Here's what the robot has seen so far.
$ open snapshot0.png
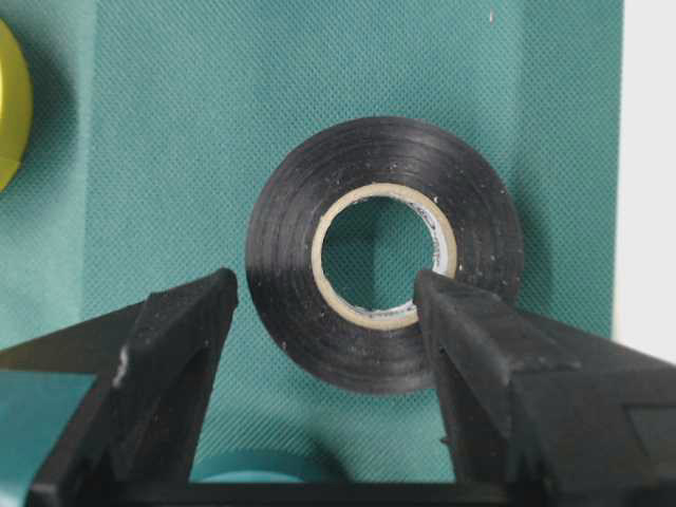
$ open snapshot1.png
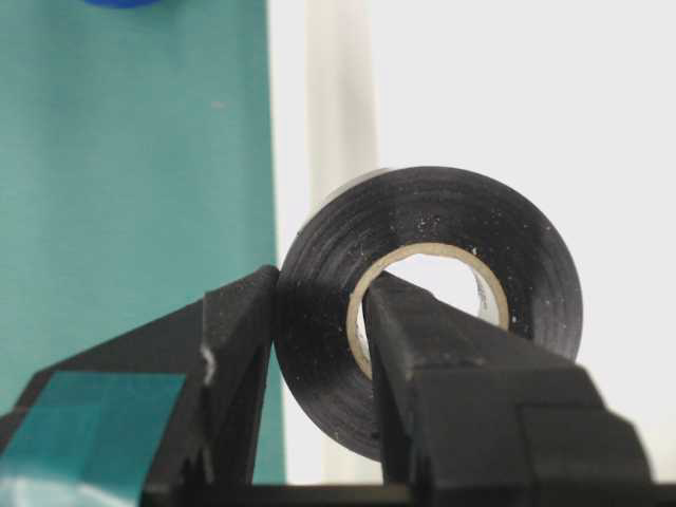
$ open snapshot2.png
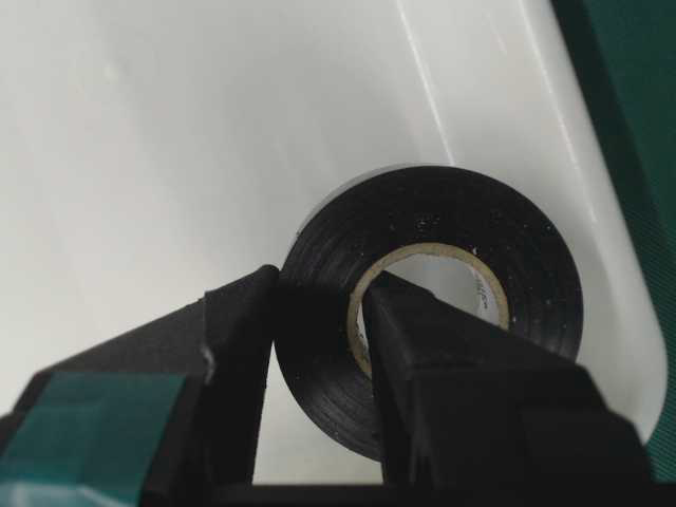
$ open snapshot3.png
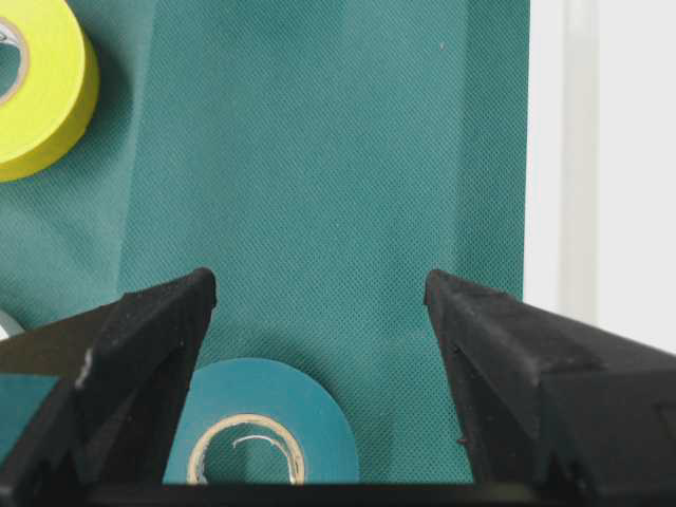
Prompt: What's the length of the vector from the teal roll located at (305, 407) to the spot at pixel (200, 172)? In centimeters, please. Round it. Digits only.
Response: 9

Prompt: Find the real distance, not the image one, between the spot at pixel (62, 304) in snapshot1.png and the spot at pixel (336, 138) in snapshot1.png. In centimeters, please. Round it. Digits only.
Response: 12

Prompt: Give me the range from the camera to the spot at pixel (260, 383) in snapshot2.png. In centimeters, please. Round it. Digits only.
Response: 14

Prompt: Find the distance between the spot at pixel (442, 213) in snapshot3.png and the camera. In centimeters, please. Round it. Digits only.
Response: 25

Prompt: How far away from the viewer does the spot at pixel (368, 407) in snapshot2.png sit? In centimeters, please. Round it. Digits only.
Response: 15

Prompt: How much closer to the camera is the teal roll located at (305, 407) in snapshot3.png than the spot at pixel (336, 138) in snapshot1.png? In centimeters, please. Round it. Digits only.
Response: 4

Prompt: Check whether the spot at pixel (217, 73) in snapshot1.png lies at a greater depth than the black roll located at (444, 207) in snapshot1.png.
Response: yes

